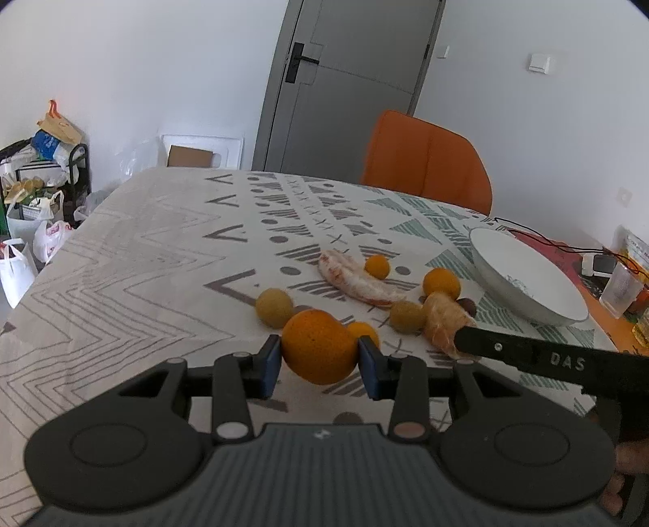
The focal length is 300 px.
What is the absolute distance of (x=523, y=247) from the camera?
0.40 m

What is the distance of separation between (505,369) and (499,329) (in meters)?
0.06

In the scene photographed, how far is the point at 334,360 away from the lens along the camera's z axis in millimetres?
133

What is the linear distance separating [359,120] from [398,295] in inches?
62.53

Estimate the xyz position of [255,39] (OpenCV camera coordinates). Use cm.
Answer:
(-33.8, -117.2, 116.2)

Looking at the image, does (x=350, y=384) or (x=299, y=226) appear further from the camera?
(x=299, y=226)

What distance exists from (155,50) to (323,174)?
120.7 centimetres

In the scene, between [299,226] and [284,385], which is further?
[299,226]

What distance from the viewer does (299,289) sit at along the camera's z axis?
24.2 centimetres

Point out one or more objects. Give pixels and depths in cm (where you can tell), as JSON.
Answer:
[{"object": "grey door", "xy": [344, 81], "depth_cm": 140.7}, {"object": "orange chair", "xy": [426, 162], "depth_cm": 81.5}, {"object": "plastic cup", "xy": [620, 290]}, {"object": "rack", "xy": [83, 169], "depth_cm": 120.6}]

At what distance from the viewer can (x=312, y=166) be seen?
165.4 cm

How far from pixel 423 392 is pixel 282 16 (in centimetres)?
169.9

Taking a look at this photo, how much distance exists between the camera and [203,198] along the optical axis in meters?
0.34

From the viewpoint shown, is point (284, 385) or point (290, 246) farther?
point (290, 246)

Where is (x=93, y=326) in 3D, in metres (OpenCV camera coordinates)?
(-0.152, 0.037, 0.155)

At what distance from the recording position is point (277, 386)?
16.7cm

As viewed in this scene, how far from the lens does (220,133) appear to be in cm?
141.8

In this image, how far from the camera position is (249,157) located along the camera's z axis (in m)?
1.54
